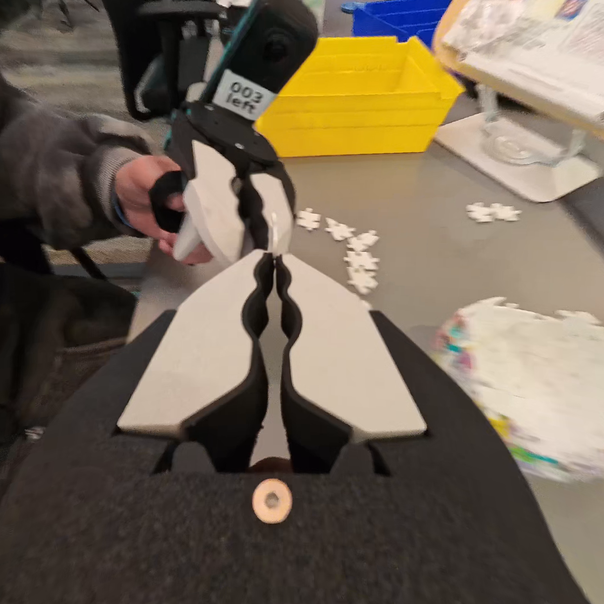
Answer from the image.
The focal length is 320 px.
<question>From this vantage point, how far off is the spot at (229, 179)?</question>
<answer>18.5 centimeters</answer>
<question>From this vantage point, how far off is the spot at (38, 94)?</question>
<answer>187.3 centimeters</answer>
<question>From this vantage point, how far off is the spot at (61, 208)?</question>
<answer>28.2 centimeters</answer>
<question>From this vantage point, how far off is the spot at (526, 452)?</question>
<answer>21.5 centimeters</answer>
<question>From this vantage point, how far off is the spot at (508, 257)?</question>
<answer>42.5 centimeters</answer>
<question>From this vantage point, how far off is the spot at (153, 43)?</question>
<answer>99.3 centimeters</answer>
